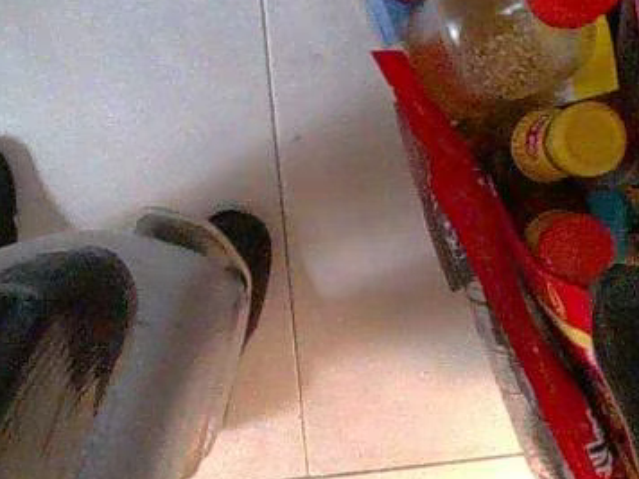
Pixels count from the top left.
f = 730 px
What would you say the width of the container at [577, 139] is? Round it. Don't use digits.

three centimetres

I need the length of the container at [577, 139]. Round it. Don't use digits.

five centimetres

